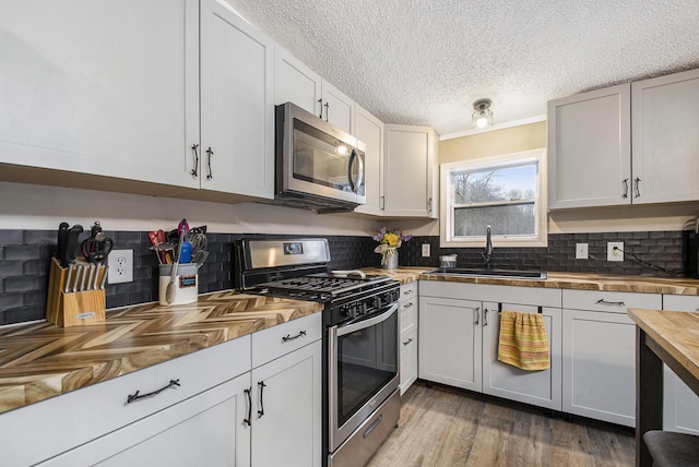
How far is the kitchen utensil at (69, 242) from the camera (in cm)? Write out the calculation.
Edge pixels: (74, 225), (65, 267)
Actual span ≈ 14.5 cm
Span in pixels = sqrt((74 - 65)^2 + (267 - 225)^2) = 43 px
Focal length ≈ 310 px
Depth = focal length * actual span / span in pixels = 310 * 14.5 / 43 = 104.5 cm
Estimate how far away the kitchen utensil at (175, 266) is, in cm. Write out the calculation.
Edge pixels: (181, 229), (169, 305)
Actual span ≈ 32.5 cm
Span in pixels = sqrt((181 - 169)^2 + (305 - 229)^2) = 77 px
Depth = focal length * actual span / span in pixels = 310 * 32.5 / 77 = 130.8 cm
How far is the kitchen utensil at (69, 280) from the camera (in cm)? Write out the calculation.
Edge pixels: (72, 264), (66, 293)
Actual span ≈ 9.7 cm
Span in pixels = sqrt((72 - 66)^2 + (293 - 264)^2) = 30 px
Depth = focal length * actual span / span in pixels = 310 * 9.7 / 30 = 100.2 cm
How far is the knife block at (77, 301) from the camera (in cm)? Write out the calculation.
Edge pixels: (77, 260), (77, 325)
Actual span ≈ 21.5 cm
Span in pixels = 325 - 260 = 65 px
Depth = focal length * actual span / span in pixels = 310 * 21.5 / 65 = 102.5 cm
